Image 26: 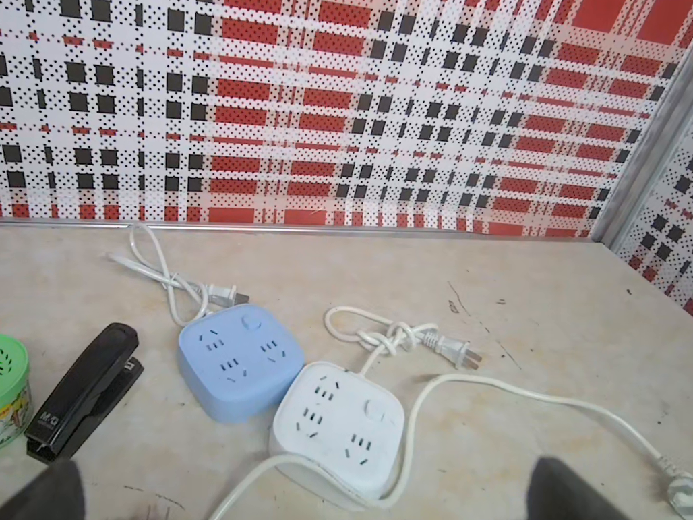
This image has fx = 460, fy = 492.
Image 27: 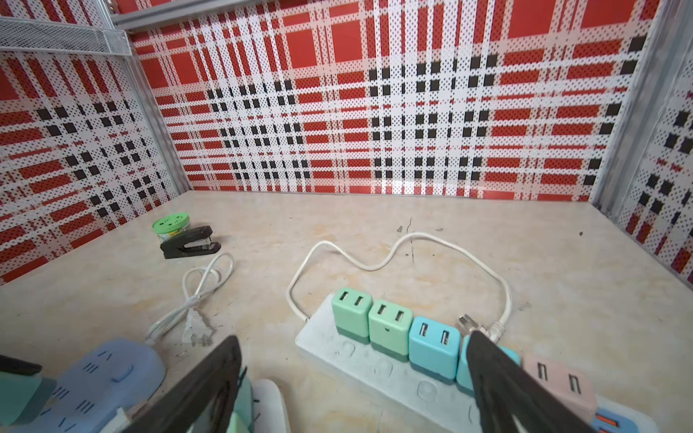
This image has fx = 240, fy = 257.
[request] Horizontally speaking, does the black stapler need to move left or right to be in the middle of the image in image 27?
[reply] Right.
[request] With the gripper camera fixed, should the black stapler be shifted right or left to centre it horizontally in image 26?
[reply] Right.
